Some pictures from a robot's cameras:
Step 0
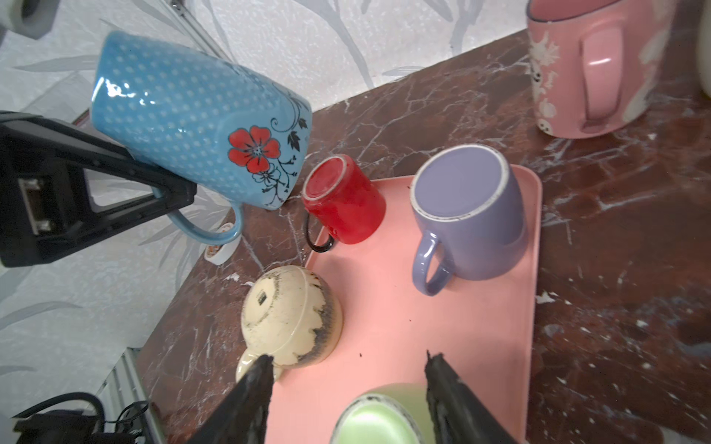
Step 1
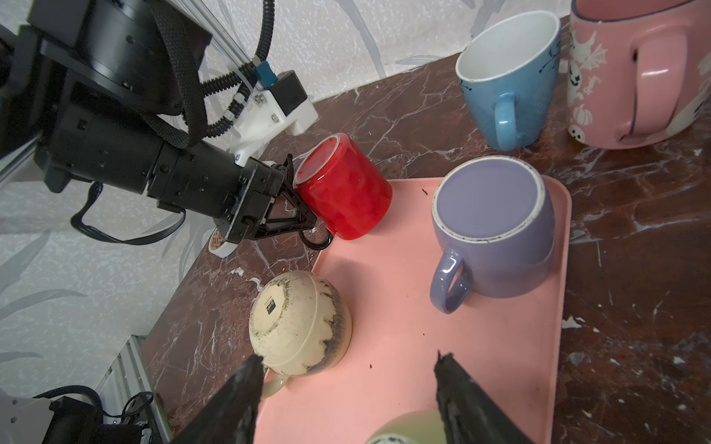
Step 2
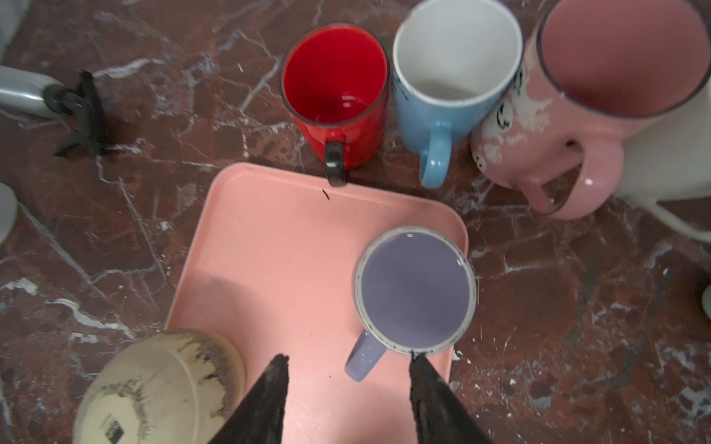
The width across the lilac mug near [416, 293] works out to 2.8 inches.
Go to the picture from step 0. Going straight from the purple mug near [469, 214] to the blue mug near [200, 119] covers 7.0 inches.
